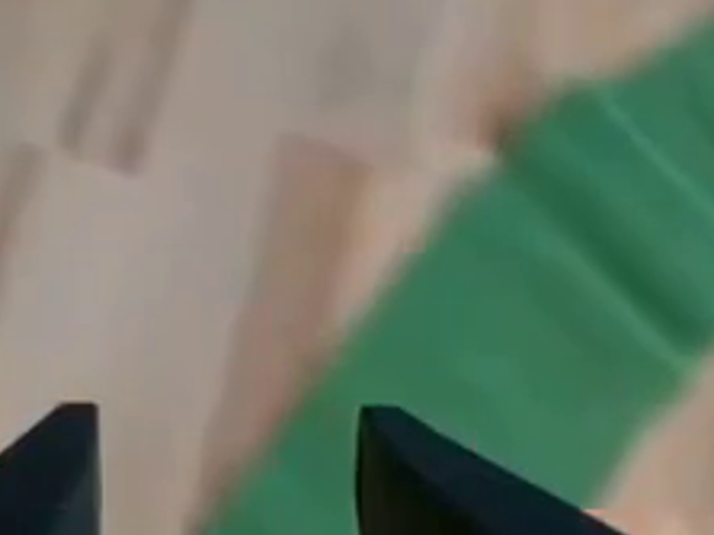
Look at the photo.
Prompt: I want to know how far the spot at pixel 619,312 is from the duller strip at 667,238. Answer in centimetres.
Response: 3.4

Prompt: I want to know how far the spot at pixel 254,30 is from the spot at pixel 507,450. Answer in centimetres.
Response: 16.8

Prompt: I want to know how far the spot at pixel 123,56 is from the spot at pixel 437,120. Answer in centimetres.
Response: 11.5

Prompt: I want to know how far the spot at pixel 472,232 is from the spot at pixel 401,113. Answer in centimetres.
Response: 4.9

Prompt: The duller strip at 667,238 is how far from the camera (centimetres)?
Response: 39.7

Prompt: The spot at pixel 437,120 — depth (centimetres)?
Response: 38.7

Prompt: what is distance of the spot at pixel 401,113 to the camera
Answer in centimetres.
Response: 38.2

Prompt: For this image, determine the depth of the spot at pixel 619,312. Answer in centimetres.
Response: 38.5

